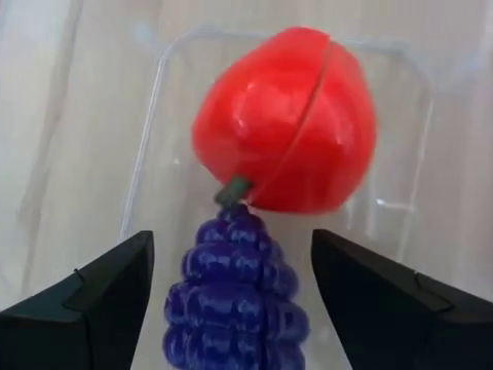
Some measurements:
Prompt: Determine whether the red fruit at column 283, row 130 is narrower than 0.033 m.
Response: nope

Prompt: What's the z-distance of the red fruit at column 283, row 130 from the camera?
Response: ~0.10 m

